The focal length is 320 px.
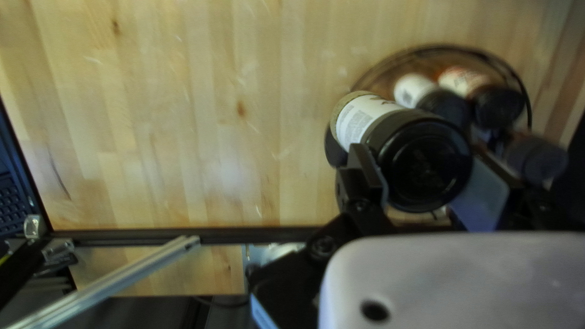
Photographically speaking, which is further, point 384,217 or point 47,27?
point 47,27

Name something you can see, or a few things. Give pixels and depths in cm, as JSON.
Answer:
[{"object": "black-lidded jar", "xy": [424, 161], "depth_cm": 14.2}]

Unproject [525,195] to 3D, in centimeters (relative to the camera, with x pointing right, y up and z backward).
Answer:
(8.7, -1.3, -11.6)

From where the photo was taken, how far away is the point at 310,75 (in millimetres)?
404

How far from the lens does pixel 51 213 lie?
19.27 inches

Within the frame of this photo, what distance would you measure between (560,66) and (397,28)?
0.218 m

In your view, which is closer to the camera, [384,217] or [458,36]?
[384,217]

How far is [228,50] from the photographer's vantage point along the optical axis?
389mm

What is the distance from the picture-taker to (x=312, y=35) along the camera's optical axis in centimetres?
38.3

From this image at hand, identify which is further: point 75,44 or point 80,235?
point 80,235

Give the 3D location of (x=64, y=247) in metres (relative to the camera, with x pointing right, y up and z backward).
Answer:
(-0.336, -0.132, -0.482)

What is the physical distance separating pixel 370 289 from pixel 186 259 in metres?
0.524

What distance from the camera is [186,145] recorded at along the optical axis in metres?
0.444

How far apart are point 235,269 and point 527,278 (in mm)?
527

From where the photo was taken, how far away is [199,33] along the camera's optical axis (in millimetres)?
380

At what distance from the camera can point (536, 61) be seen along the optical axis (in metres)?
0.400

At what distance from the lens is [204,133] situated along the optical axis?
437 millimetres

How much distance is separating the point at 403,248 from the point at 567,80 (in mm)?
489
